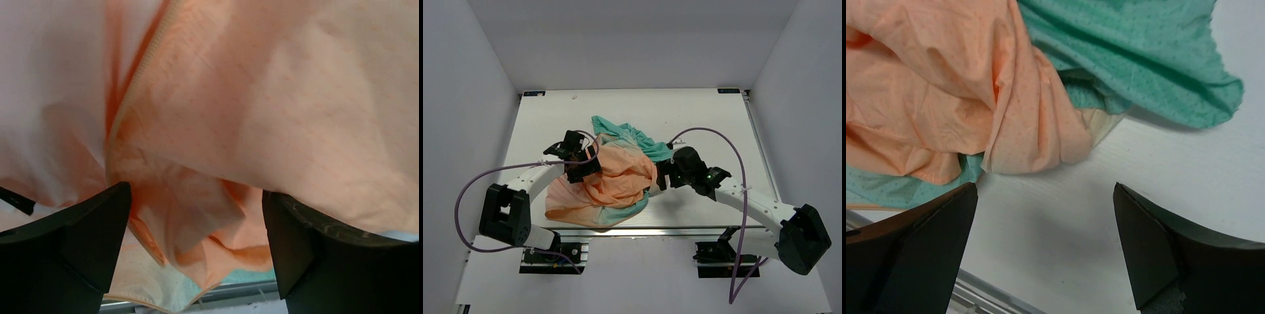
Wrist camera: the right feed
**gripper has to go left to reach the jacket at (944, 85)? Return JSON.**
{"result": true}

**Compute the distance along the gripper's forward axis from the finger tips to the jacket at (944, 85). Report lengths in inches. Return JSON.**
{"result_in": 2.2}

